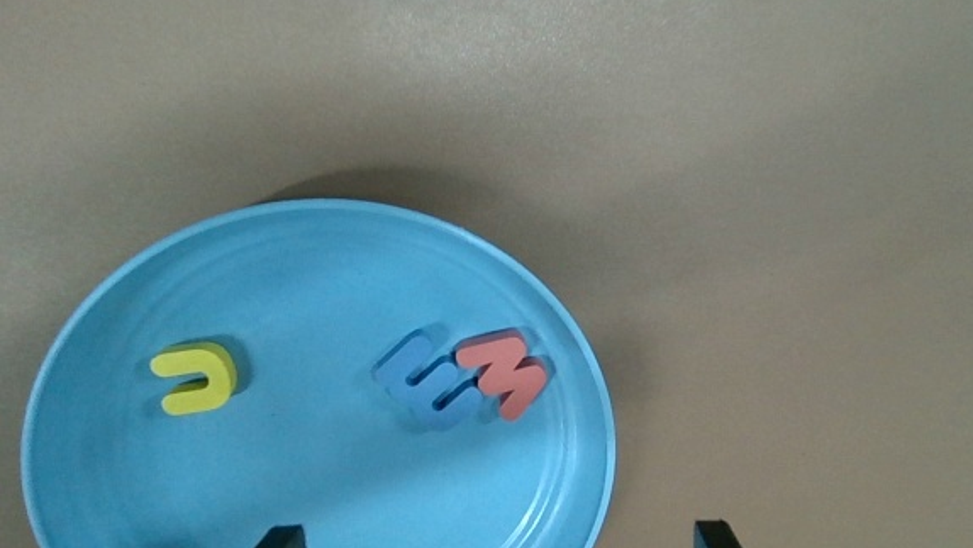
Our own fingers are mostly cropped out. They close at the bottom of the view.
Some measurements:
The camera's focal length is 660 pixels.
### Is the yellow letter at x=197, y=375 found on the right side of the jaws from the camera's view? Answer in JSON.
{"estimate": false}

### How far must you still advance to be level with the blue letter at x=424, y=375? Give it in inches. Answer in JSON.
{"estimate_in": 3.2}

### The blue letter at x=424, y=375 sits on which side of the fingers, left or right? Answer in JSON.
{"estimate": "left"}

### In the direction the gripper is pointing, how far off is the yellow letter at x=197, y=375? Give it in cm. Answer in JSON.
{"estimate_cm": 7.0}

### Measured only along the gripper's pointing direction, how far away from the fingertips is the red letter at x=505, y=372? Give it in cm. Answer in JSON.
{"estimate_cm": 8.1}

